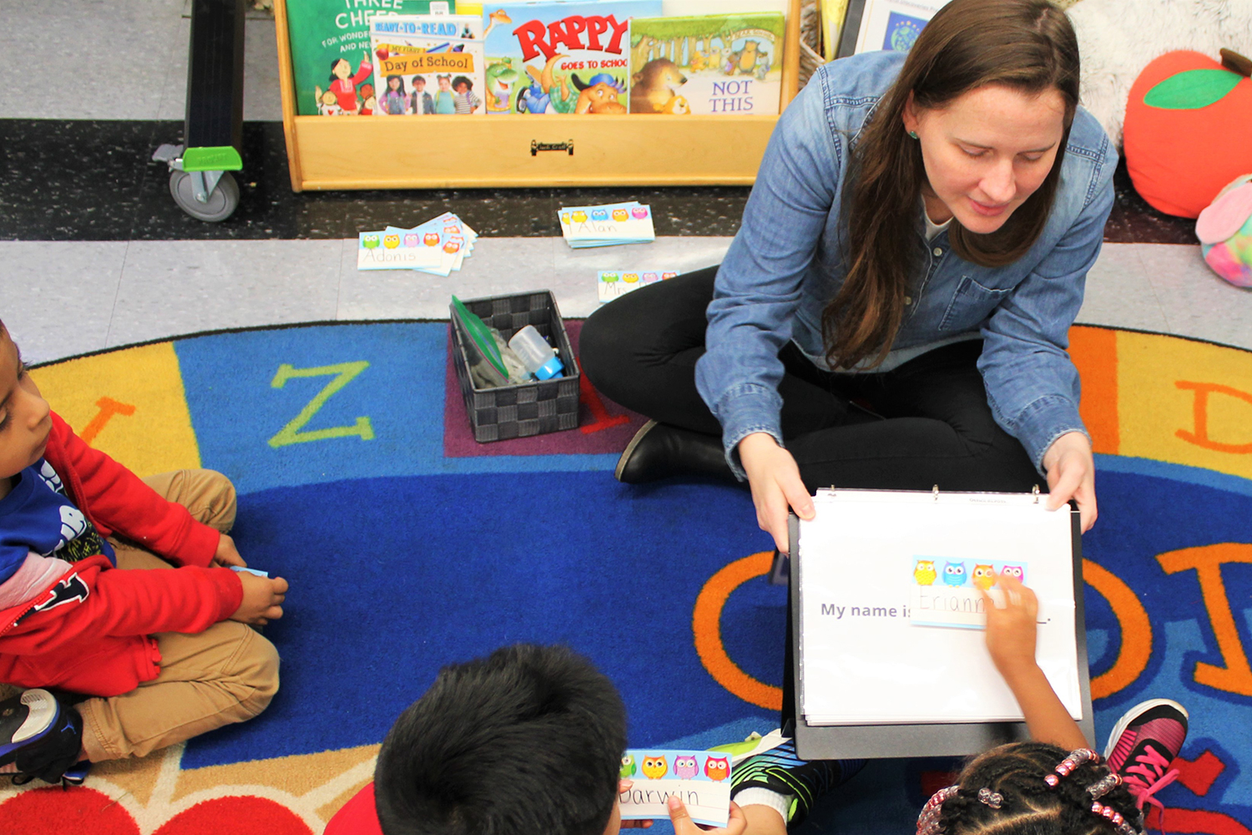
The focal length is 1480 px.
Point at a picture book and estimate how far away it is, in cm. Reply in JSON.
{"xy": [706, 64], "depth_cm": 234.2}
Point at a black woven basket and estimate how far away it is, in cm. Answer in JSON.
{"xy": [519, 397], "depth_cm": 193.0}
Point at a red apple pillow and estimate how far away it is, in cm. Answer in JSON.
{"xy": [1225, 127], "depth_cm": 235.6}
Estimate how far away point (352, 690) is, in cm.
168.4
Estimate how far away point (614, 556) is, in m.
1.844
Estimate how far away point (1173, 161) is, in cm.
241.3
